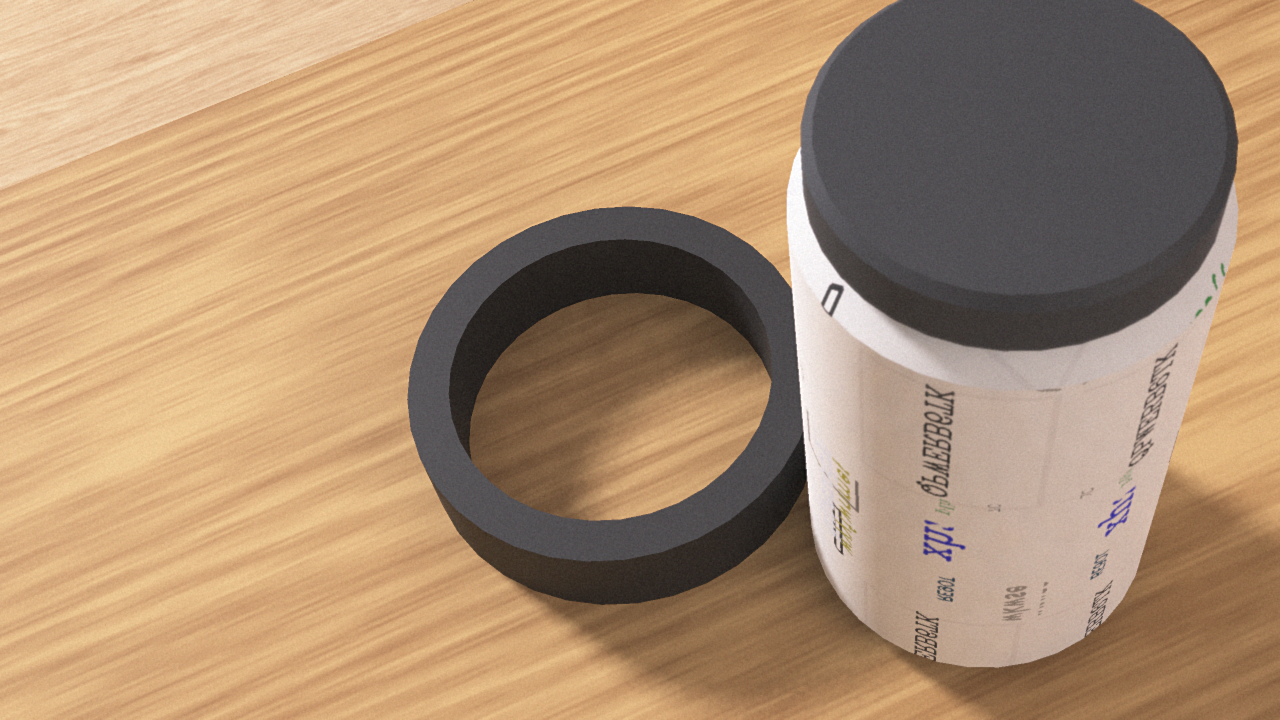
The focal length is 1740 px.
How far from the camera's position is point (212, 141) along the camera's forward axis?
0.49 meters

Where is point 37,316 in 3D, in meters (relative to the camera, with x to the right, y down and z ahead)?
(-0.161, -0.012, 0.464)

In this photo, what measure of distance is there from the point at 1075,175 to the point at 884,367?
0.141 feet

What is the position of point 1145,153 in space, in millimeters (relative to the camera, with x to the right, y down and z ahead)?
(79, -32, 271)

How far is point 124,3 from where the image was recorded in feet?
6.00

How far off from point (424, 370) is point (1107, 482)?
6.67 inches

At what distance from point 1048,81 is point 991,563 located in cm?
9.8

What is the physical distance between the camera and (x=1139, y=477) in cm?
31.8

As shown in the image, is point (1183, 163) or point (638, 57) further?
point (638, 57)

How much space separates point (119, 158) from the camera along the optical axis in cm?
48.9

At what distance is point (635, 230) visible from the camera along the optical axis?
1.395ft

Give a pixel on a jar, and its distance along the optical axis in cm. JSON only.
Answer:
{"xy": [1002, 309], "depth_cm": 26.2}

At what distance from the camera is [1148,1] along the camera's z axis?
474mm

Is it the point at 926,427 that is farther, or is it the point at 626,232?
the point at 626,232

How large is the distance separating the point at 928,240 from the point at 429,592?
0.18 meters

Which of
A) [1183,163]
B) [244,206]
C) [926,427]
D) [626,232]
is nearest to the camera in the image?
[1183,163]

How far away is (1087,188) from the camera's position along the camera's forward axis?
0.883ft

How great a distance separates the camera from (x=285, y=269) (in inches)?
18.19
